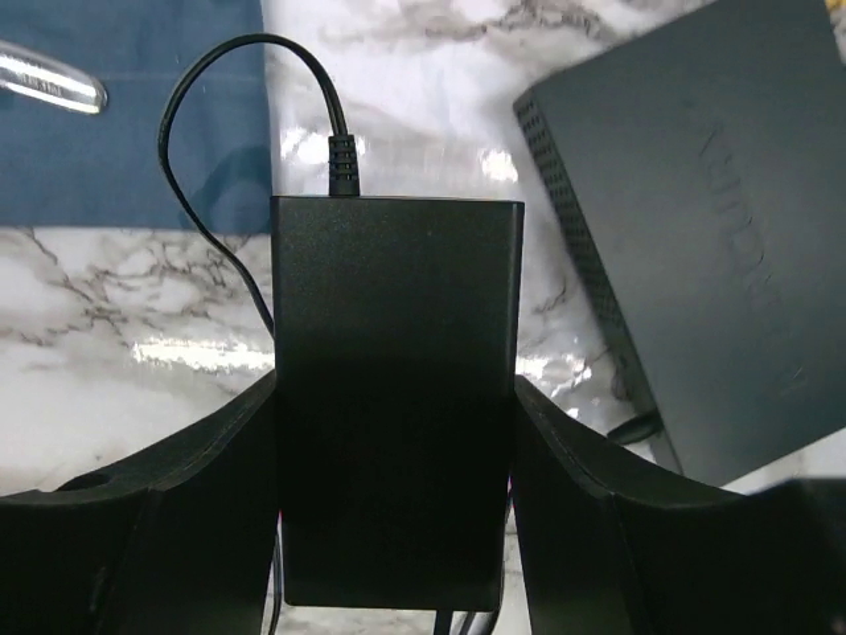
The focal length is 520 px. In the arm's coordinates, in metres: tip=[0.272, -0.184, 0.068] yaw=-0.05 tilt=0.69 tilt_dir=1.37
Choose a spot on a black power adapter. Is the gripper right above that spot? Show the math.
Black power adapter: at (398, 290)
Spot straight below the gripper: (404, 389)
Offset right in the image ≈ -0.004 m
Offset up in the image ≈ 0.032 m
Image right, in the arm's axes = (cos(yaw), sin(yaw)) = (cos(-0.05), sin(-0.05)) = (0.999, -0.050)
Image up, in the arm's axes = (-sin(yaw), cos(yaw)) = (0.050, 0.999)
Move = offset right × image right + offset up × image up = -0.004 × (0.999, -0.050) + 0.032 × (0.050, 0.999) = (-0.002, 0.032) m
Target = tip + move = (0.272, -0.184) + (-0.002, 0.032) = (0.270, -0.152) m
Distance to move = √((-0.002)² + 0.032²) = 0.032 m
Lined up (within 0.02 m)? 0.032 ≥ 0.02, so no
